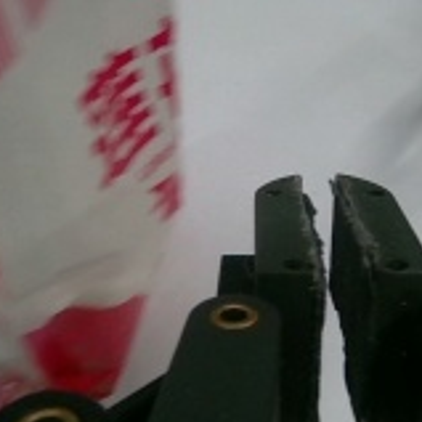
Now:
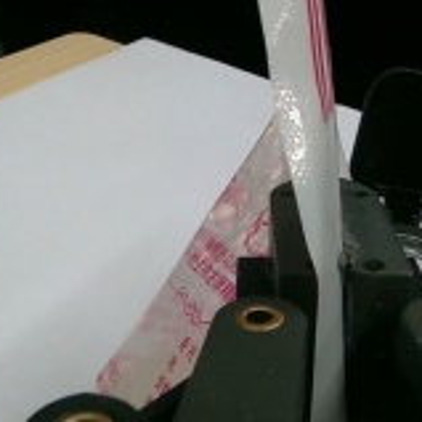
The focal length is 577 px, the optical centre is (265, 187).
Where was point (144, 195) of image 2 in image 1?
out of view
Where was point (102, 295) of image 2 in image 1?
[234, 68]
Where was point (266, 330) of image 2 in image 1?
on the gripper
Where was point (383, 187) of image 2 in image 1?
out of view
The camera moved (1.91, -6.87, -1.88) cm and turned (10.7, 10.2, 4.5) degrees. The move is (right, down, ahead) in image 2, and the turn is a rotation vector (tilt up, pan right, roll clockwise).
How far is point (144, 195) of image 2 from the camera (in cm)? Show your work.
Same point in image 1: out of view, so can't triangulate
Depth by eye ≈ 44.3 cm
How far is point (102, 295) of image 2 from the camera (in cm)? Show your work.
Same point in image 1: (234, 68)
Lens distortion: small
With the camera's turn undone = (234, 68) rotated by (-10.7, -10.2, -4.5) degrees = (125, 183)
Disparity in y = 183 − 295 = -112 px
Pixels from centre = 183 − 187 = -4 px
Depth = (focal length × move down − pixels from centre × move ahead) / disparity = (577 × (-6.87) − (-4) × (-1.88)) / (-112) = (-3963.99 − 7.52) / (-112) = -3971.51 / (-112) = 35.5 cm
